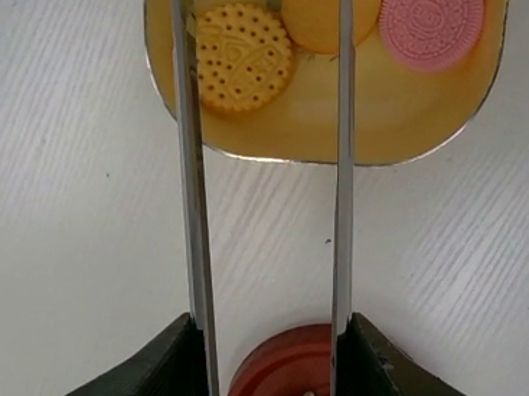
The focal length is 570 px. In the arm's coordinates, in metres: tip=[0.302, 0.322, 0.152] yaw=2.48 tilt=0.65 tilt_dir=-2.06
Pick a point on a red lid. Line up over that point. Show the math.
Red lid: at (289, 366)
Where the gripper would land: (307, 219)
Gap right in the image ≈ -0.007 m
Gap up in the image ≈ -0.075 m
Image right, in the arm's axes = (cos(yaw), sin(yaw)) = (cos(2.48), sin(2.48)) = (-0.789, 0.614)
Image up, in the arm's axes = (-sin(yaw), cos(yaw)) = (-0.614, -0.789)
Move = gap right × image right + gap up × image up = -0.007 × (-0.789, 0.614) + (-0.075) × (-0.614, -0.789) = (0.052, 0.055) m
Goal = tip + move = (0.302, 0.322) + (0.052, 0.055) = (0.354, 0.377) m
Length of the move = √(0.052² + 0.055²) = 0.076 m
Lined up before the move (within 0.02 m)? 0.076 ≥ 0.02, so no
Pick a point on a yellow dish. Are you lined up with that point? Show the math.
Yellow dish: at (407, 111)
Where the gripper would land: (307, 219)
Gap right in the image ≈ 0.044 m
Gap up in the image ≈ 0.053 m
Image right, in the arm's axes = (cos(yaw), sin(yaw)) = (cos(2.48), sin(2.48)) = (-0.789, 0.614)
Image up, in the arm's axes = (-sin(yaw), cos(yaw)) = (-0.614, -0.789)
Move = gap right × image right + gap up × image up = 0.044 × (-0.789, 0.614) + 0.053 × (-0.614, -0.789) = (-0.067, -0.015) m
Goal = tip + move = (0.302, 0.322) + (-0.067, -0.015) = (0.235, 0.307) m
Length of the move = √((-0.067)² + (-0.015)²) = 0.069 m
Lined up (within 0.02 m)? 0.069 ≥ 0.02, so no
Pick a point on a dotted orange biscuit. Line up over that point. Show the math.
Dotted orange biscuit: at (244, 43)
Where the gripper would land: (307, 219)
Gap right in the image ≈ -0.028 m
Gap up in the image ≈ 0.081 m
Image right, in the arm's axes = (cos(yaw), sin(yaw)) = (cos(2.48), sin(2.48)) = (-0.789, 0.614)
Image up, in the arm's axes = (-sin(yaw), cos(yaw)) = (-0.614, -0.789)
Move = gap right × image right + gap up × image up = -0.028 × (-0.789, 0.614) + 0.081 × (-0.614, -0.789) = (-0.028, -0.081) m
Goal = tip + move = (0.302, 0.322) + (-0.028, -0.081) = (0.274, 0.241) m
Length of the move = √((-0.028)² + (-0.081)²) = 0.086 m
Lined up before the move (within 0.02 m)? 0.086 ≥ 0.02, so no
